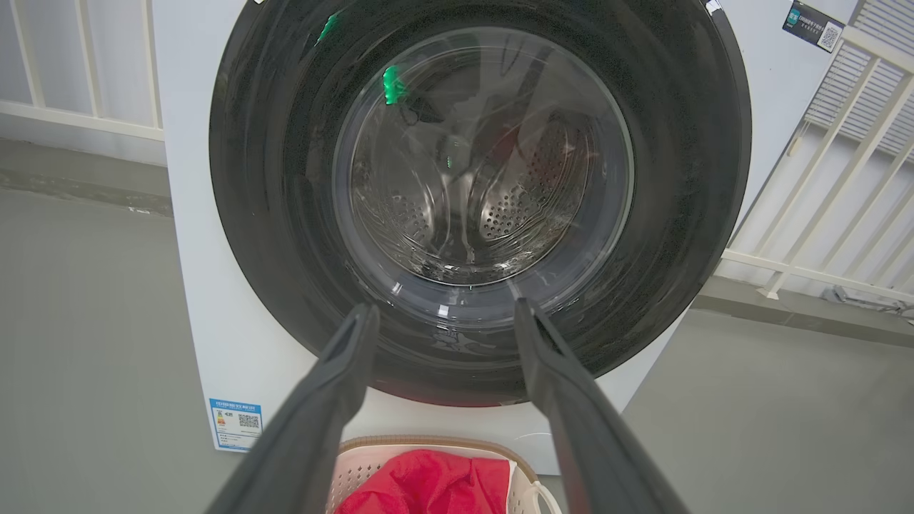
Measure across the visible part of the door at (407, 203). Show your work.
Actual size ~ 44.5 cm
Edges: (216, 203), (740, 203)
Size in pixels = 740 - 216 = 524 px
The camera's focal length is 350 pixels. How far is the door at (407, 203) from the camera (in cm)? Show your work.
Depth = focal length * actual size / size in pixels = 350 * 44.5 / 524 = 29.7 cm
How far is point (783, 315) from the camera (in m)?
1.051
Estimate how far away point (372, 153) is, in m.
0.322
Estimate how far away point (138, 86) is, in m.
0.806
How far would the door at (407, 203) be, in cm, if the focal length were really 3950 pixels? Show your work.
Depth = focal length * actual size / size in pixels = 3950 * 44.5 / 524 = 335.4 cm
